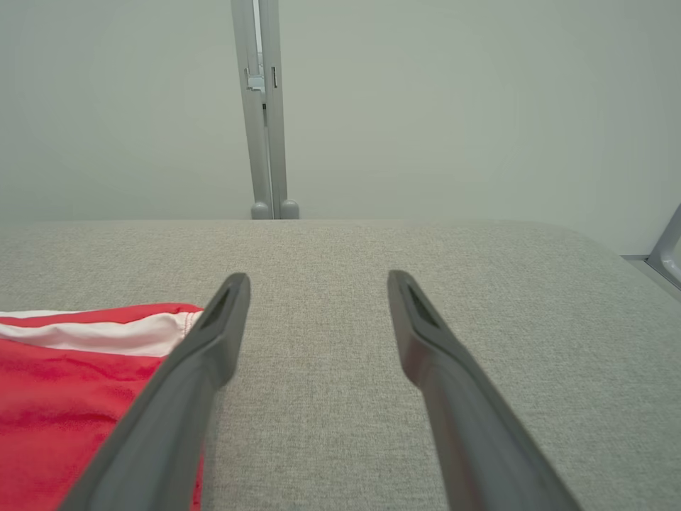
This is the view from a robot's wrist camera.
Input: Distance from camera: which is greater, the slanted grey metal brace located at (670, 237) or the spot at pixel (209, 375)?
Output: The slanted grey metal brace located at (670, 237), I'd say.
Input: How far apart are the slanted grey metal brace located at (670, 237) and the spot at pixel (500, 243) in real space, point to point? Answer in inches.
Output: I'd say 29.1 inches.
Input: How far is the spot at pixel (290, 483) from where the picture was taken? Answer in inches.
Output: I'd estimate 6.7 inches.
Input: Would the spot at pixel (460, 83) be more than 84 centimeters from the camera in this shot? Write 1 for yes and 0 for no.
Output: 0
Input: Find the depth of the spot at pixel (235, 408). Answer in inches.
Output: About 7.8 inches.
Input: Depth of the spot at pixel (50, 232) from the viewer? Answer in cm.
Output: Maybe 36.1 centimeters.
